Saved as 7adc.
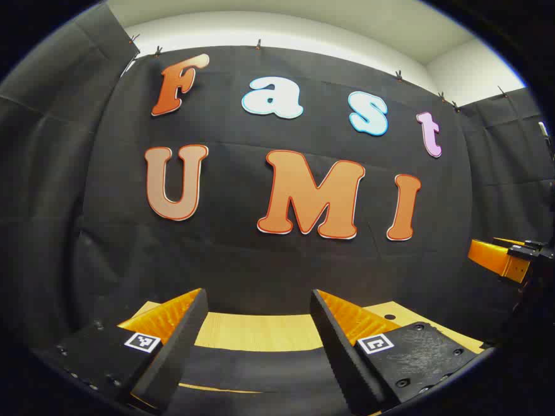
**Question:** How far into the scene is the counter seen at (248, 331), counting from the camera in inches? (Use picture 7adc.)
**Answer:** 23.8 inches

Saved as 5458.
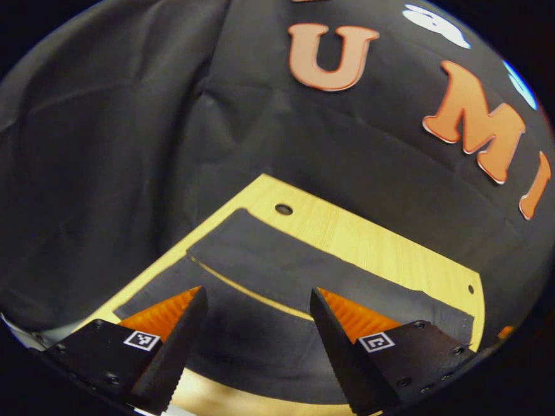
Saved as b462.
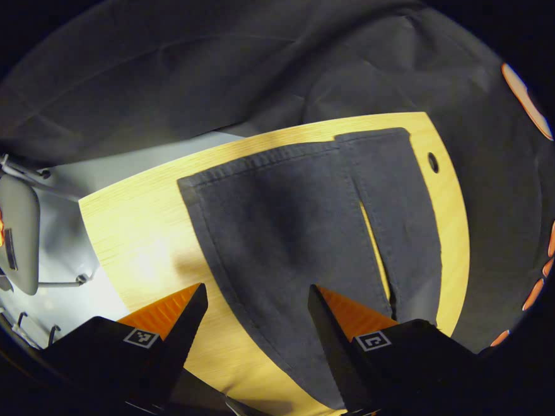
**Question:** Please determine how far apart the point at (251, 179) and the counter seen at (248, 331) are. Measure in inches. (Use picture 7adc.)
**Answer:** 25.5 inches

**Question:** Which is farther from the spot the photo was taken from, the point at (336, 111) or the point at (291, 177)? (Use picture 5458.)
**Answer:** the point at (291, 177)

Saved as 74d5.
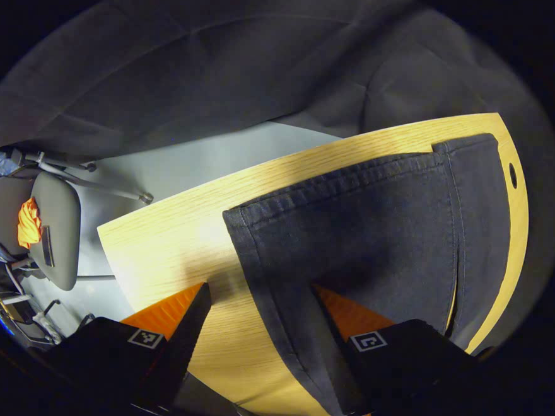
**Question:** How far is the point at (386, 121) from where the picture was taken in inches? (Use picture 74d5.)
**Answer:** 25.2 inches

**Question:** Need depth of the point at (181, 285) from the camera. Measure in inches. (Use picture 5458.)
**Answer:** 9.9 inches

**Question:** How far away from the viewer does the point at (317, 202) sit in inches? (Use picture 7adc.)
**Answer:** 30.3 inches

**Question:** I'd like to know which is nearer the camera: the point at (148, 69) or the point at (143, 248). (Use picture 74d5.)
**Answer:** the point at (143, 248)

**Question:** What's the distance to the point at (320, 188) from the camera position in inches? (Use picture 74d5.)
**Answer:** 5.8 inches

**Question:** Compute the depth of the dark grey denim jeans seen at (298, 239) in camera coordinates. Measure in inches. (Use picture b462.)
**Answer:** 9.5 inches

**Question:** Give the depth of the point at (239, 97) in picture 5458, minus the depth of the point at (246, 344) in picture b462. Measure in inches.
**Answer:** 15.9 inches

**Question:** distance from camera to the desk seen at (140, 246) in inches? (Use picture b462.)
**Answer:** 7.1 inches

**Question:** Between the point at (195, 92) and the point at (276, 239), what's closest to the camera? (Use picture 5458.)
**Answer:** the point at (276, 239)

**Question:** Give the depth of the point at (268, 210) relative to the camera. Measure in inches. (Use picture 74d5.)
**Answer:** 5.7 inches

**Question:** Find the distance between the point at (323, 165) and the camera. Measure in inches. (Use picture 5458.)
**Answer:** 24.8 inches

